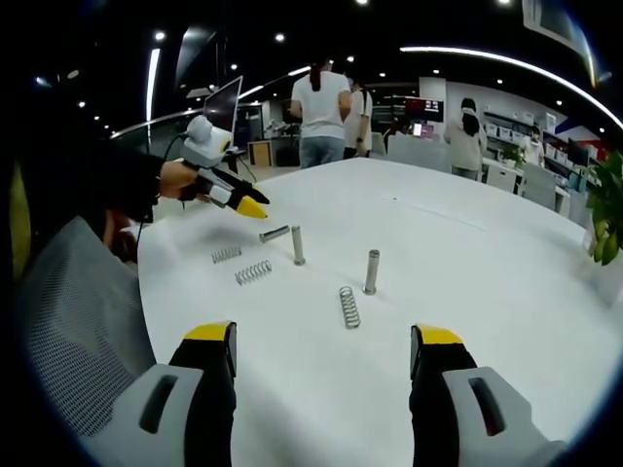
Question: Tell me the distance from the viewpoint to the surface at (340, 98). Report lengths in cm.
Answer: 122.9 centimeters from the camera.

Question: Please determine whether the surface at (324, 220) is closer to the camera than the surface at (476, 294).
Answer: no

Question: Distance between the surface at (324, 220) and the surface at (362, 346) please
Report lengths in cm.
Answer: Close to 28.5 centimeters.

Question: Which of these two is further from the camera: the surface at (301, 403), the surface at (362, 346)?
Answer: The surface at (362, 346) is the farther one.

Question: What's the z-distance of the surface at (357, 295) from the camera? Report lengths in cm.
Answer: Roughly 23.9 centimeters from the viewpoint.

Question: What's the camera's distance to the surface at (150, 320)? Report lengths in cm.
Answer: Looks like 19.1 centimeters.

